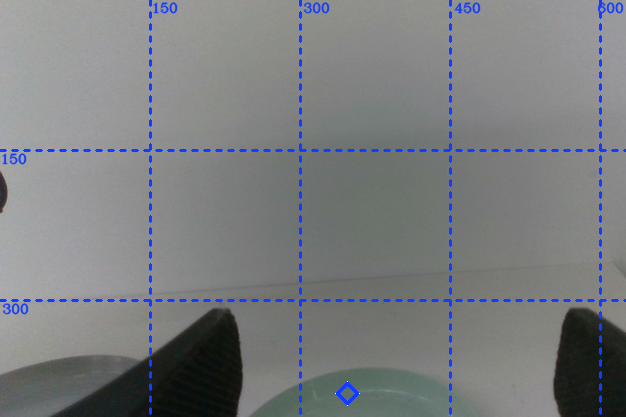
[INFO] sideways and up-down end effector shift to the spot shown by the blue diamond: Left 2.5 cm, then down 22.4 cm
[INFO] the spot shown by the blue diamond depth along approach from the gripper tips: 26.0 cm
